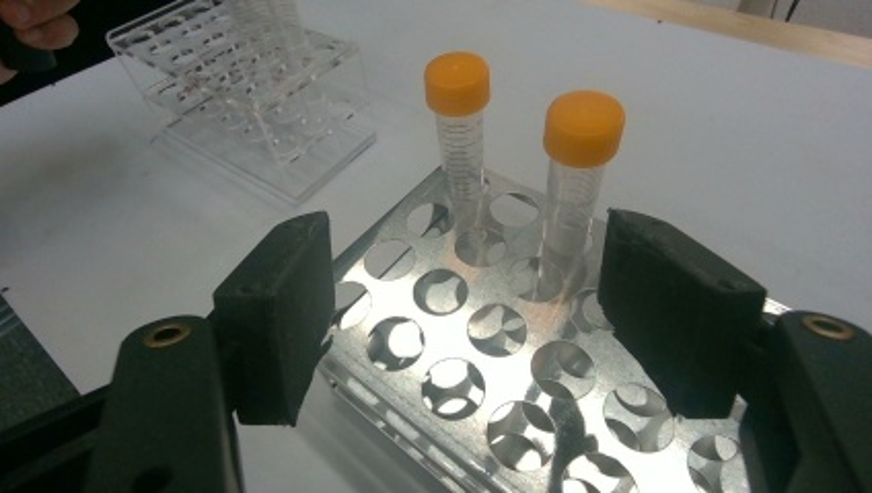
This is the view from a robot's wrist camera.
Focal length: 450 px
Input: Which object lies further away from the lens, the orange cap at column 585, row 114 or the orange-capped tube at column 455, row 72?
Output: the orange-capped tube
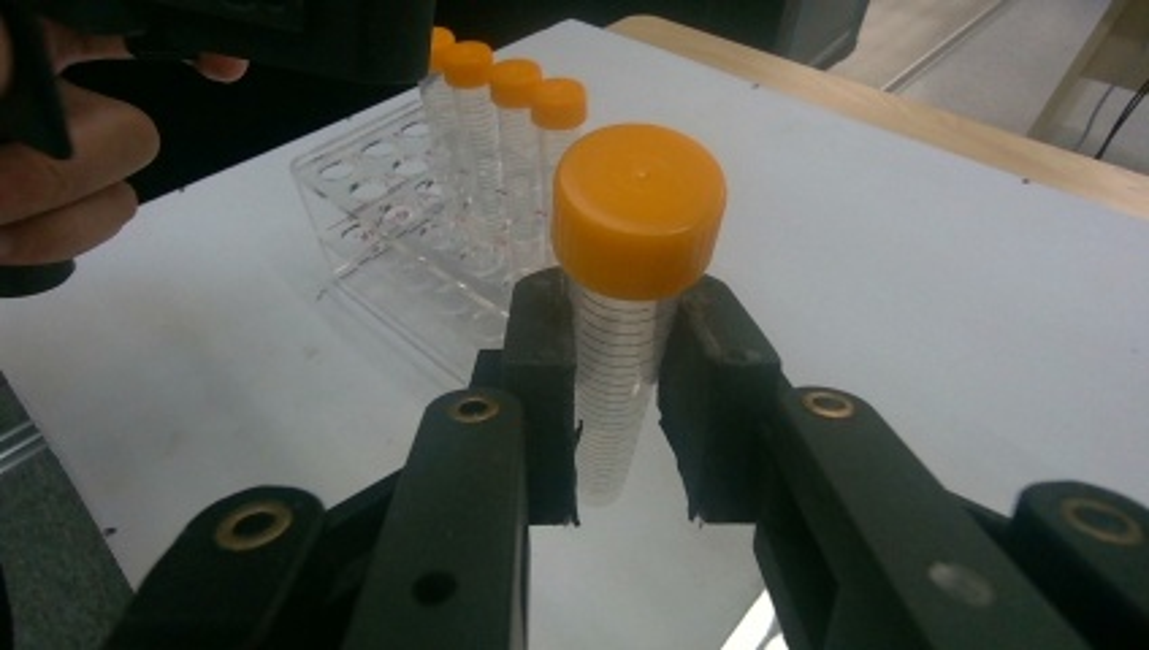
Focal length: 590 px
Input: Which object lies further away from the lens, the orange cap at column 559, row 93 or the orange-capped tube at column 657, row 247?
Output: the orange cap
